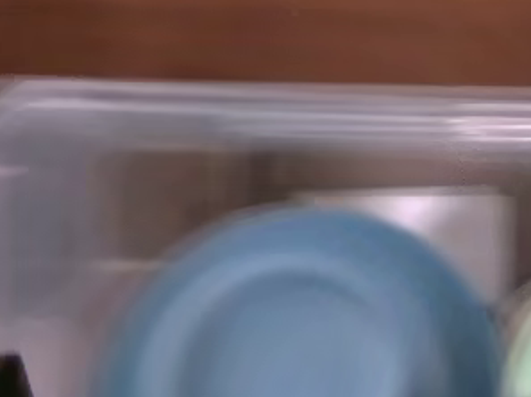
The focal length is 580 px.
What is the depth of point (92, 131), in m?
0.331
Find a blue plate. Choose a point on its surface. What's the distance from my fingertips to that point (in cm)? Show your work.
Where the fingertips would meet: at (310, 382), depth ≈ 9.5 cm
Blue plate: at (297, 378), depth ≈ 32.2 cm
Forward = object depth − fingertip depth = 32.2 − 9.5 = 22.7 cm
Right of the fingertips ≈ -1.0 cm
Down from the fingertips ≈ 7.8 cm
Total distance = √(forward² + right² + down²) = √(22.7² + (-1.0)² + 7.8²) = 24.0 cm
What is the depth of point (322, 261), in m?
0.311
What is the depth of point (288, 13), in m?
0.343
